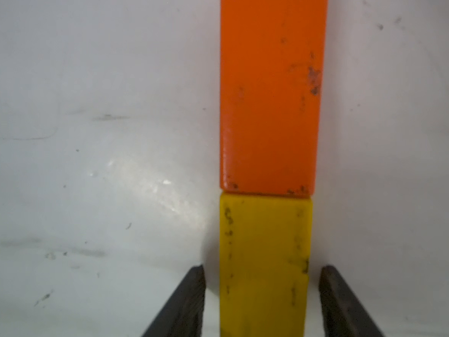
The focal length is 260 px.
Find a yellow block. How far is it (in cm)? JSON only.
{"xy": [265, 224], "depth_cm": 7.7}
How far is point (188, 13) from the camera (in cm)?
8.2
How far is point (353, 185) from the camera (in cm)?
9.0
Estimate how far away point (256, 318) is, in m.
0.08
